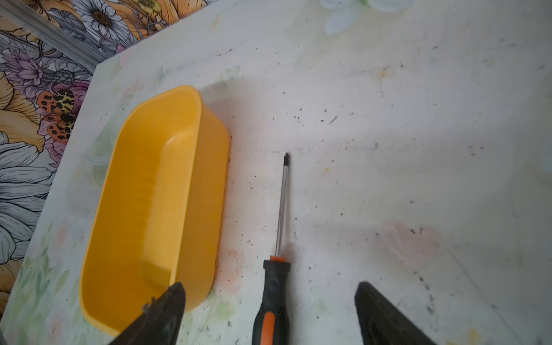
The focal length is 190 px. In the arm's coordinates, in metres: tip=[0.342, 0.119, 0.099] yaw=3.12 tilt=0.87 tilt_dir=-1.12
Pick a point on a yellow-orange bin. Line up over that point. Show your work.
Yellow-orange bin: pixel (149, 209)
Going straight down, the gripper lands at: (321, 265)
Offset right in the picture ≈ -0.249 m
Offset up in the picture ≈ 0.059 m
Picture right, in the arm's axes = (cos(yaw), sin(yaw)) = (cos(3.12), sin(3.12)) = (-1.000, 0.022)
Picture up, in the arm's axes = (-sin(yaw), cos(yaw)) = (-0.022, -1.000)
Move = offset right · picture right + offset up · picture up = -0.249 · (-1.000, 0.022) + 0.059 · (-0.022, -1.000) = (0.248, -0.064) m
Target = tip + move = (0.342, 0.119) + (0.248, -0.064) = (0.590, 0.055) m
Length of the move = √(0.248² + (-0.064)²) = 0.256 m
Lined up before moving (within 0.02 m)? 0.256 ≥ 0.02, so no
